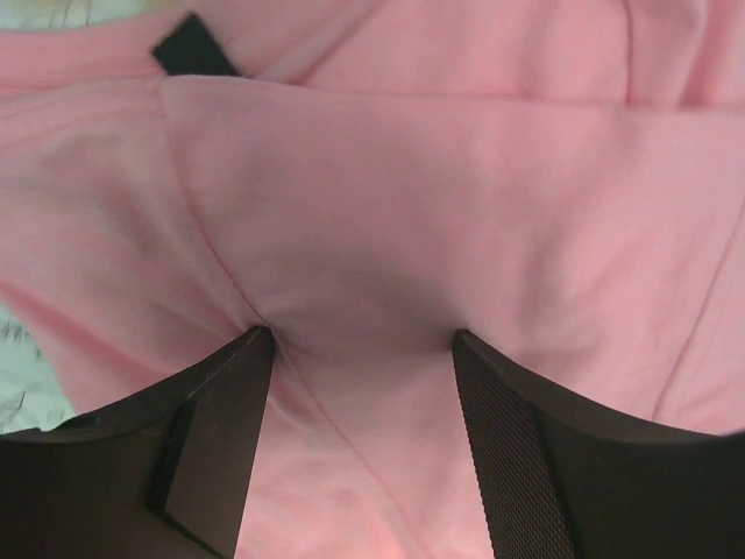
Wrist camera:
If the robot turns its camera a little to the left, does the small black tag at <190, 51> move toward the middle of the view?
yes
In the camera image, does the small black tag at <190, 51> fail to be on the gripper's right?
yes
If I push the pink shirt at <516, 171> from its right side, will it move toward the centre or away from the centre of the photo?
toward the centre
